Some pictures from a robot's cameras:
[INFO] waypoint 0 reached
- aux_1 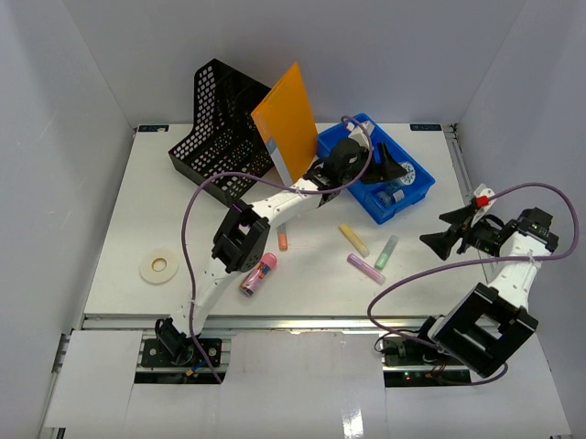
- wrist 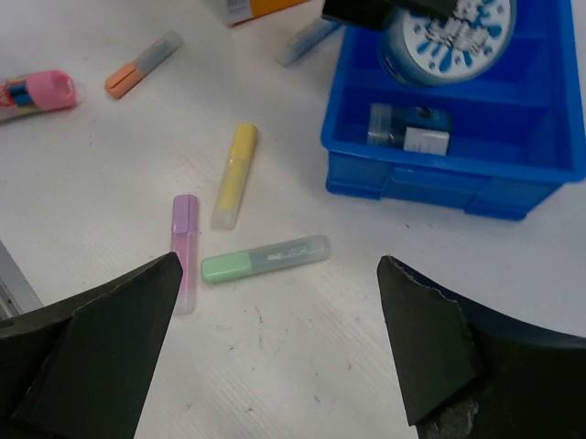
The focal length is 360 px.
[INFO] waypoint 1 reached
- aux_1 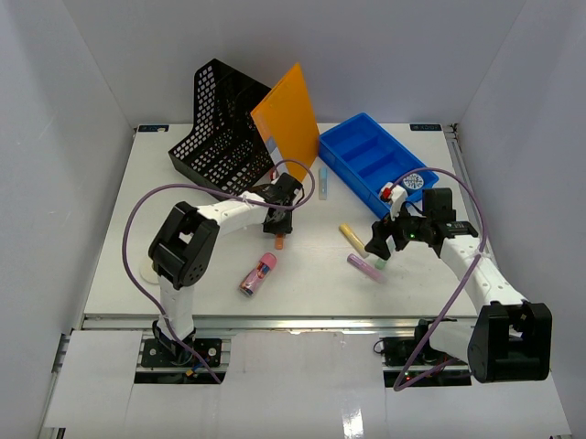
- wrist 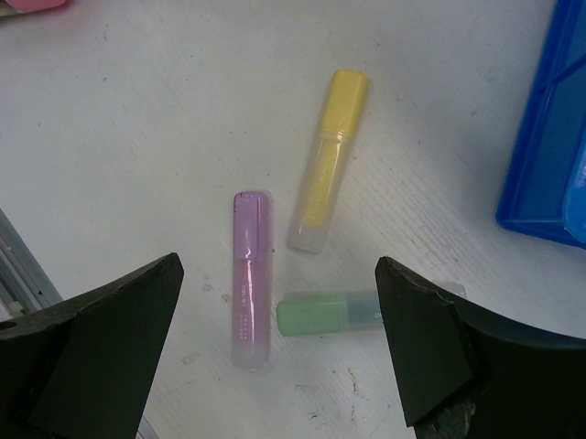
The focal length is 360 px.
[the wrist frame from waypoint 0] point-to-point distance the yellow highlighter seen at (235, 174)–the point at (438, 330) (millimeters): 299
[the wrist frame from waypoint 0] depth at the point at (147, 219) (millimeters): 366
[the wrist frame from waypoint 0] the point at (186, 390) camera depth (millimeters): 300
